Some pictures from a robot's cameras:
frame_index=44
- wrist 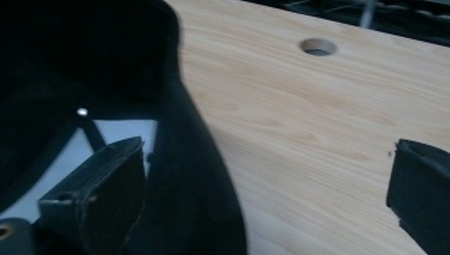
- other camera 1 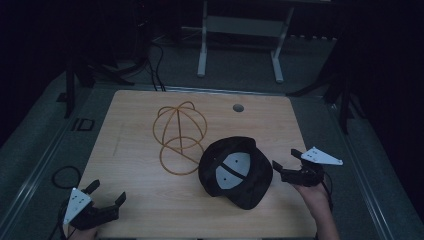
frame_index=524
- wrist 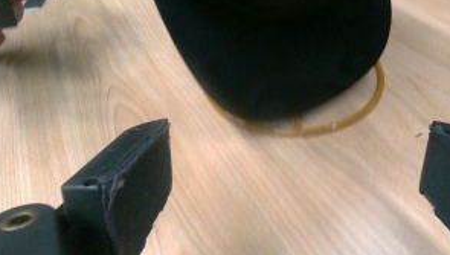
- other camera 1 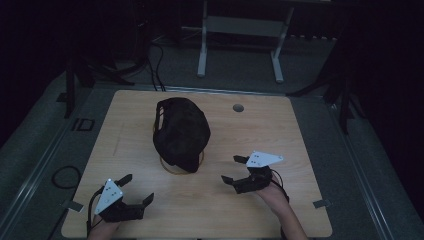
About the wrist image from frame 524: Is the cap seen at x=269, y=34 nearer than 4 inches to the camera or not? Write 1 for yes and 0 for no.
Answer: 0
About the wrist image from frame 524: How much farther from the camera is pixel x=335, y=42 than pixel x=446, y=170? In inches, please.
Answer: 5.8 inches
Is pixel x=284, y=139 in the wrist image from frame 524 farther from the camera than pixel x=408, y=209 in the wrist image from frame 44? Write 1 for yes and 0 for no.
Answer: 1
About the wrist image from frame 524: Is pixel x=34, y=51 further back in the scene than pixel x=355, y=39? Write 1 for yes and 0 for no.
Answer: 1
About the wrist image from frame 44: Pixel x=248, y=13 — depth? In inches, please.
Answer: 19.5 inches
